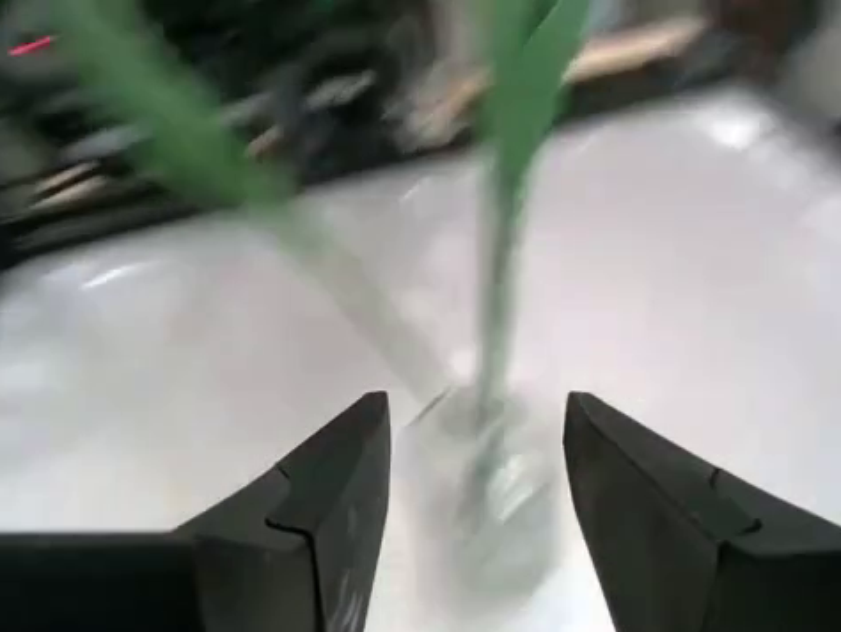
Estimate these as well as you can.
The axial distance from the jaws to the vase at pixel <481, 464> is 0.174 m.
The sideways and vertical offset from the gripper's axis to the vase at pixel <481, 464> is 0.021 m right and 0.128 m down.
